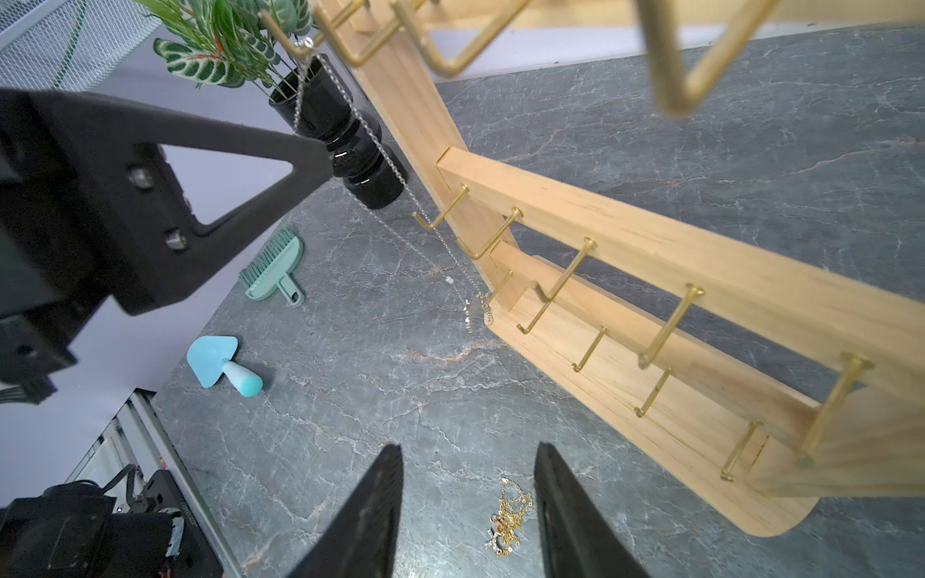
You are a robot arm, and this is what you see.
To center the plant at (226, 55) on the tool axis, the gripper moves 0.257 meters to the left and 0.135 meters up.
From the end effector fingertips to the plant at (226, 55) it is 0.449 meters.
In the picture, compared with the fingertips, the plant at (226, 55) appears higher.
